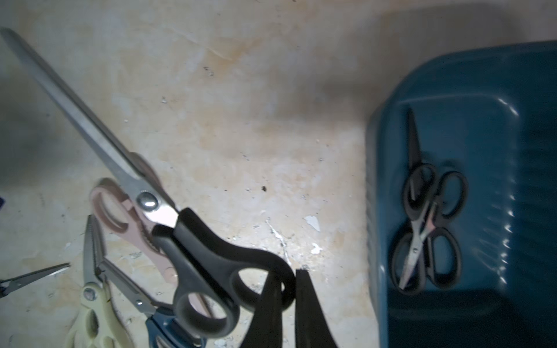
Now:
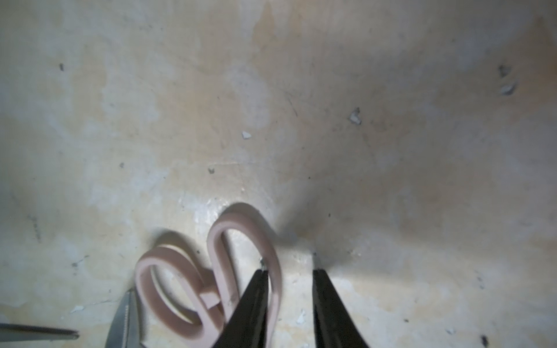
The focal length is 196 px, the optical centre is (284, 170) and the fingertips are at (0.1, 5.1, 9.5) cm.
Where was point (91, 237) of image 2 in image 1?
[69, 195]
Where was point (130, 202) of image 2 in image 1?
[85, 168]
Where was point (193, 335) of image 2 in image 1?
[124, 231]
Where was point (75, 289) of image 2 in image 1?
[65, 231]
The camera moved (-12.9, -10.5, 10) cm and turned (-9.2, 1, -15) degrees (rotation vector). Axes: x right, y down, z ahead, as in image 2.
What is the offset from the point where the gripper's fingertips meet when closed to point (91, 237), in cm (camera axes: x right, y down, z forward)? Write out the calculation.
Same point in image 1: (69, 195)
Lens distortion: small
With the camera's turn undone = (69, 195) rotated by (9.2, -1, 15) degrees = (63, 105)
Disparity in y = 105 − 237 = -132 px
Pixels from centre = 105 − 170 = -65 px
Depth = (focal length × move down − pixels from centre × move ahead) / disparity = (196 × (-10.5) − (-65) × 10) / (-132) = (-2058 − (-650)) / (-132) = -1408 / (-132) = 10.7 cm
Right of the camera ≈ -10.6 cm
Down from the camera ≈ 3.4 cm
Offset = (right, down, depth) − fingertips = (-10.6, 3.4, 10.7) − (0.1, 5.1, 9.5) = (-10.7, -1.7, 1.2) cm
Is that point where the fingertips would close? no
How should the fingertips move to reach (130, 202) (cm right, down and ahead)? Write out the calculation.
Same point in image 1: (85, 168)
Lens distortion: small
With the camera's turn undone = (85, 168) rotated by (9.2, -1, 15) degrees = (82, 81)
Disparity in y = 81 − 202 = -121 px
Pixels from centre = 81 − 170 = -89 px
Depth = (focal length × move down − pixels from centre × move ahead) / disparity = (196 × (-10.5) − (-89) × 10) / (-121) = (-2058 − (-890)) / (-121) = -1168 / (-121) = 9.7 cm
Right of the camera = (x − centre x) × depth / focal length = (130 − 284) × 9.7 / 196 = -7.6 cm
Down from the camera = (y − centre y) × depth / focal length = (202 − 170) × 9.7 / 196 = 1.6 cm
Offset = (right, down, depth) − fingertips = (-7.6, 1.6, 9.7) − (0.1, 5.1, 9.5) = (-7.7, -3.5, 0.2) cm
Is that point where the fingertips would close? no
